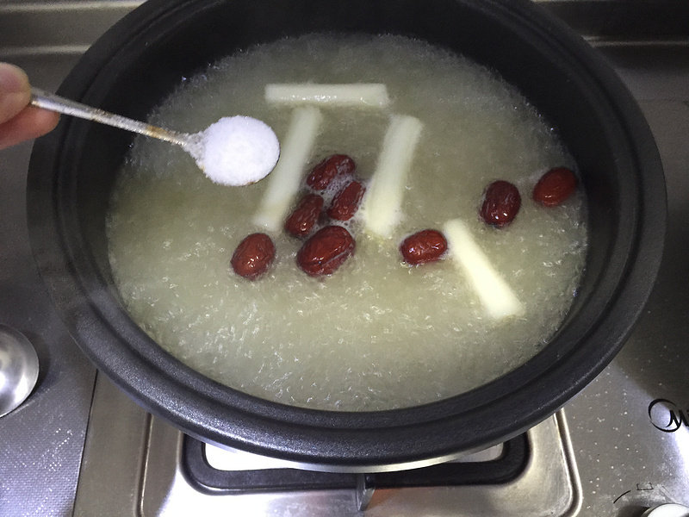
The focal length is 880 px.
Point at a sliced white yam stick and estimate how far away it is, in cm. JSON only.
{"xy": [329, 94], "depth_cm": 43.9}
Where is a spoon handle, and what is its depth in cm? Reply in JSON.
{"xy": [103, 117], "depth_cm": 35.5}
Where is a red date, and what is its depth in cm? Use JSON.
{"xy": [325, 251], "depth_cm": 38.6}
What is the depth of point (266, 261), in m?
0.391
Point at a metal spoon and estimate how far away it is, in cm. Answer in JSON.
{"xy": [186, 140], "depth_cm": 38.6}
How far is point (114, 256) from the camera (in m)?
0.395
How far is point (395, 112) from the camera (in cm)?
43.9
